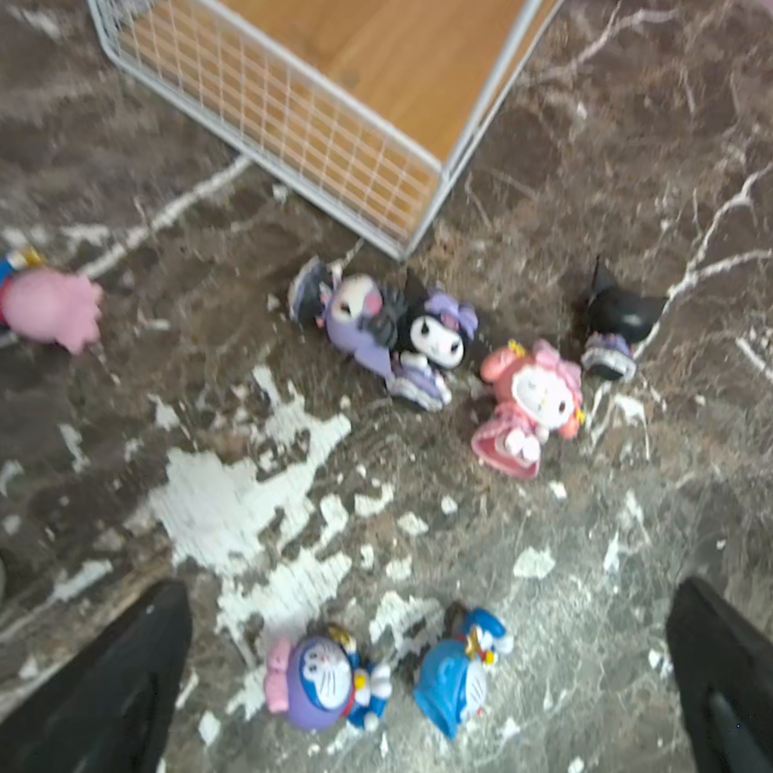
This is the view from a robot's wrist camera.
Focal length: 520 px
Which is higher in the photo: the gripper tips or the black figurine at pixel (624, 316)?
the black figurine at pixel (624, 316)
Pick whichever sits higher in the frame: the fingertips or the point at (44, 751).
the fingertips
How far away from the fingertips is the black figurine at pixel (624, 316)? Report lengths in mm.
around 243 millimetres
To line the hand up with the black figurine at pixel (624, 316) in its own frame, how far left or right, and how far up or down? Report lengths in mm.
right: 114 millimetres, down: 53 millimetres
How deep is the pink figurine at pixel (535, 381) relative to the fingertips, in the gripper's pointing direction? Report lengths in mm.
around 155 millimetres
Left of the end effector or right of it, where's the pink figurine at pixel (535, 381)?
right
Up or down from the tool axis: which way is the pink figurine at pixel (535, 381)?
down
